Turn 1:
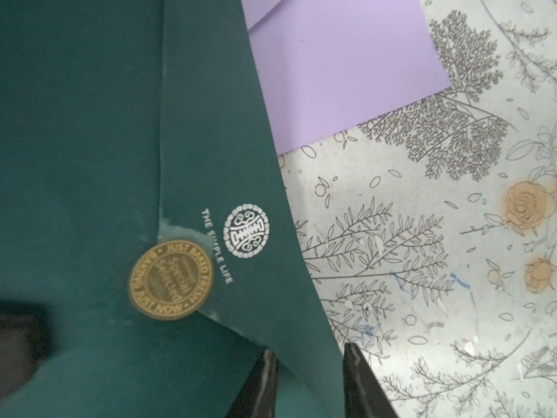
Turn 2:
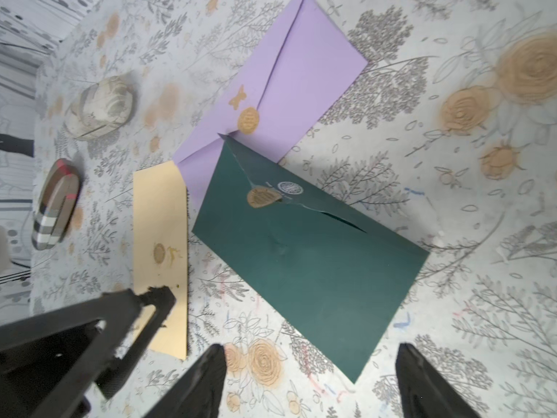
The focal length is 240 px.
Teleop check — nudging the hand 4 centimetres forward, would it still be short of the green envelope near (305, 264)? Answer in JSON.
{"value": true}

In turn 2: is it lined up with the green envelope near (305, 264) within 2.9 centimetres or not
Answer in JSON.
{"value": false}

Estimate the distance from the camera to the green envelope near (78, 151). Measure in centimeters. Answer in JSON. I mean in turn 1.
{"value_cm": 6.4}

